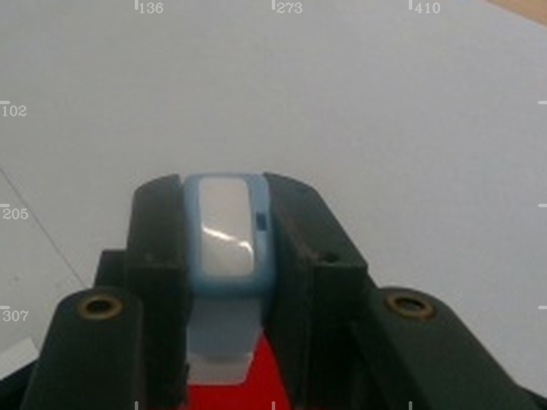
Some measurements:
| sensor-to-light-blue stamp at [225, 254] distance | 7.6 centimetres |
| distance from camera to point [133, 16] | 31.7 centimetres |
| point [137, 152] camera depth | 24.3 centimetres |
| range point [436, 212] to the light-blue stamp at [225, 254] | 17.8 centimetres |
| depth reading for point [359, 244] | 22.3 centimetres |
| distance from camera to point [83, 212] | 21.8 centimetres |
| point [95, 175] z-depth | 23.2 centimetres |
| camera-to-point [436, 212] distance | 23.8 centimetres |
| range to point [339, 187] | 24.2 centimetres |
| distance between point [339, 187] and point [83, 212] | 11.0 centimetres |
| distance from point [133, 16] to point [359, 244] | 20.0 centimetres |
